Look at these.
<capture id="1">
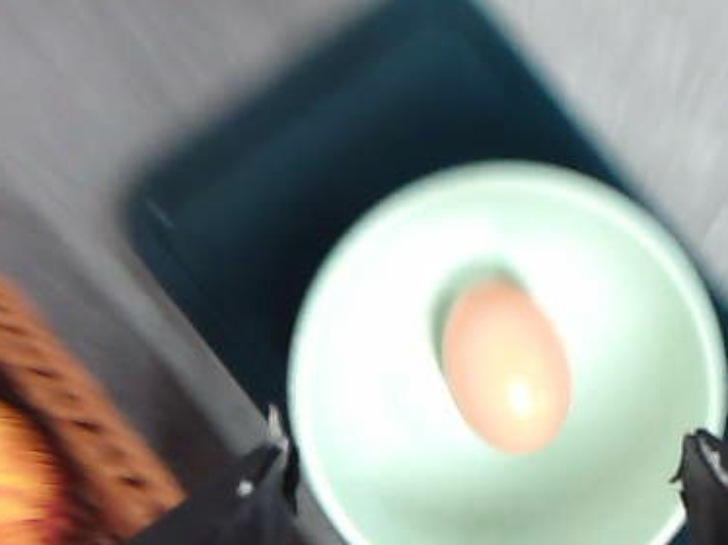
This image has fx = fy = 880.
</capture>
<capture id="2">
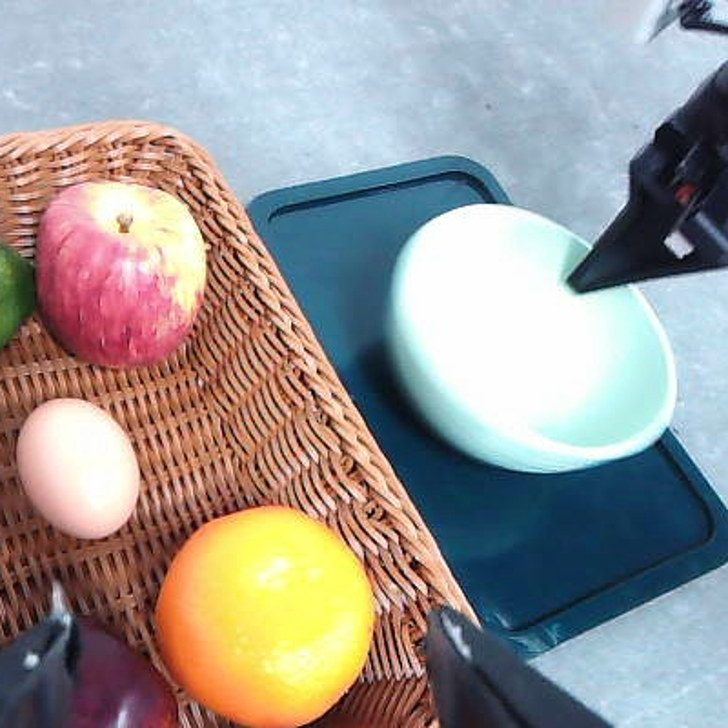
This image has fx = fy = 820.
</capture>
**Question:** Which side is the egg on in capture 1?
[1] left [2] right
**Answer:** 2

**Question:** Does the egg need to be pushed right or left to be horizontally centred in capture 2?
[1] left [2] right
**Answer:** 2

